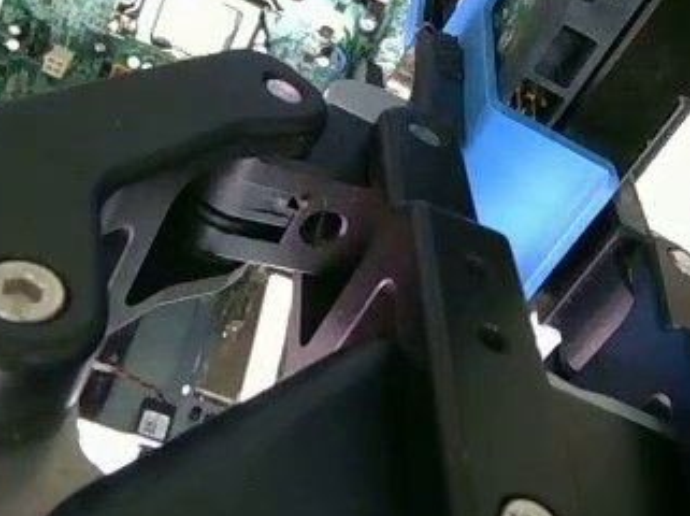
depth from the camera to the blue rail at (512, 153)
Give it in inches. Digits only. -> 4.9
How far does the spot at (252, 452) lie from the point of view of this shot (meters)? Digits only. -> 0.070
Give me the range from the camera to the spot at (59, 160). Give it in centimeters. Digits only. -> 8.3
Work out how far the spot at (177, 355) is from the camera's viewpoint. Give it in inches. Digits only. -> 17.0
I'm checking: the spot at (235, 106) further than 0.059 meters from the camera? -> Yes.
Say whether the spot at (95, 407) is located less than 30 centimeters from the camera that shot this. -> No.
